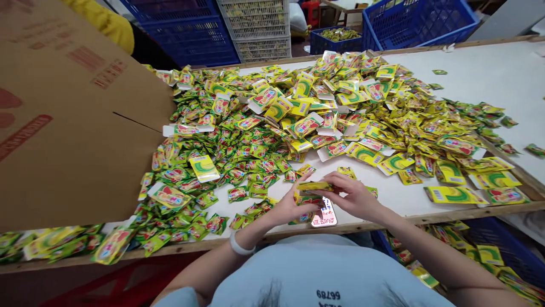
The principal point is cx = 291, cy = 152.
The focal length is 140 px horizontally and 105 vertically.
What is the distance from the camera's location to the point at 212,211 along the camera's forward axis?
40.7cm

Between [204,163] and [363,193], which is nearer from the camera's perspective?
[363,193]

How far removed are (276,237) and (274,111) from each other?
46.6 centimetres

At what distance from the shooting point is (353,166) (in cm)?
45.3

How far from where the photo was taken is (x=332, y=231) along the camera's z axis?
0.339m

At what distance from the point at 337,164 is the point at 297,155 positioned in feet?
0.463

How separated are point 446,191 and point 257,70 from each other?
1.107 meters

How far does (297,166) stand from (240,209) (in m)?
0.243

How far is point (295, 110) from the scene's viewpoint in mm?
419

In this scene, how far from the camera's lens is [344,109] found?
0.476 meters

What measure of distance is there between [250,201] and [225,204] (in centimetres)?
7.9

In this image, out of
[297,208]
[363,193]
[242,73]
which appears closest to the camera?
[363,193]

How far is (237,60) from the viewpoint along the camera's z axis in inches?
55.50

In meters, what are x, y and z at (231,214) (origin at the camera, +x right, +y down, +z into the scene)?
(-0.174, 0.238, 0.395)

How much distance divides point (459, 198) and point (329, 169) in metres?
0.356

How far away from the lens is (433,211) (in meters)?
0.386

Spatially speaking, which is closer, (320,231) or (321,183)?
(321,183)

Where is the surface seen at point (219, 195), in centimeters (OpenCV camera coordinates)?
(-22.7, 18.2, 43.0)

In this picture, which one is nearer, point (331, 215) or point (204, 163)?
point (331, 215)

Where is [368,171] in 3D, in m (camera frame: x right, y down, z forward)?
(0.251, 0.084, 0.443)

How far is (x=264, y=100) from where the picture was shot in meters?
0.452

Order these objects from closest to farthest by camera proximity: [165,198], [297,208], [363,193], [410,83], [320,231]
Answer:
[363,193], [297,208], [320,231], [165,198], [410,83]

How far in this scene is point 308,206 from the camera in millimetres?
246
